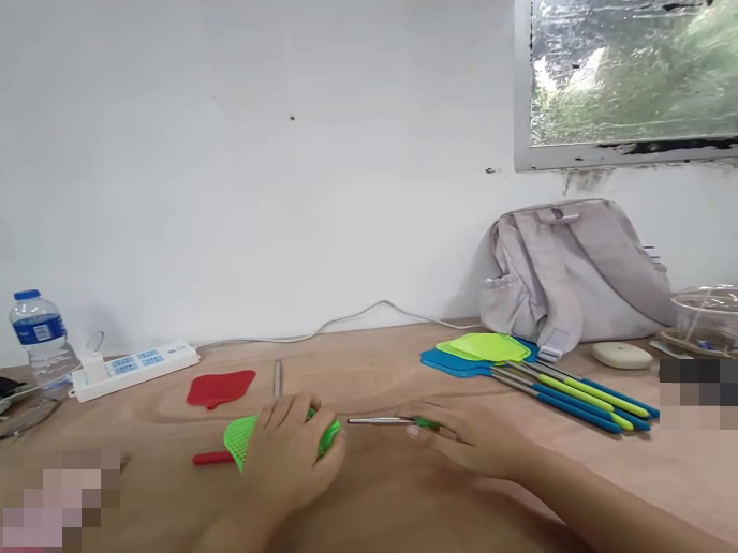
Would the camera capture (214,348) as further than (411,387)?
Yes

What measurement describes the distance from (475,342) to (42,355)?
793mm

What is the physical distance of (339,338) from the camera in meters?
0.74

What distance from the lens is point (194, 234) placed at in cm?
65.4

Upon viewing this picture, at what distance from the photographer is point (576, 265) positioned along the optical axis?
72.1 cm

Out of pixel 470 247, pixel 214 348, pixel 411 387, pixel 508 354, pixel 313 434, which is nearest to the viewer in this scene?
pixel 313 434

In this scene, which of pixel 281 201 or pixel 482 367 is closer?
pixel 482 367

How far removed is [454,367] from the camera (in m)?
0.61

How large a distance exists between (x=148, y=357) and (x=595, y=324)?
84.7 cm

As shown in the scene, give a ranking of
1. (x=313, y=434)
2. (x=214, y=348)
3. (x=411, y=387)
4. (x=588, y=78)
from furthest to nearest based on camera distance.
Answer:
1. (x=588, y=78)
2. (x=214, y=348)
3. (x=411, y=387)
4. (x=313, y=434)

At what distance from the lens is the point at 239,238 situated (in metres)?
0.67

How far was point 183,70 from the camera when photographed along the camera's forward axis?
0.56m

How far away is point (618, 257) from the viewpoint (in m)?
0.70

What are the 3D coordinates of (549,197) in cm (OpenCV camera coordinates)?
(40.7, -23.9, 80.9)

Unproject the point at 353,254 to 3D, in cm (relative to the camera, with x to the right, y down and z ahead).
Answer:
(-3.5, -6.2, 73.7)

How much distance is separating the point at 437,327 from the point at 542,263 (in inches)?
10.81

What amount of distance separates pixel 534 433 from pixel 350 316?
1.391 ft

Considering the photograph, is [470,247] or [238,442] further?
[470,247]

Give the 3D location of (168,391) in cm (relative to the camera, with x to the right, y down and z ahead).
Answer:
(-33.4, 25.3, 55.6)

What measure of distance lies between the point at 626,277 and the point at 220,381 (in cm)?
79.2

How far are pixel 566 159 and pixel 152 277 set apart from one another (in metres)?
1.01

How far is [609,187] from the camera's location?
2.766ft

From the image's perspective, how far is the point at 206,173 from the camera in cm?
62.0
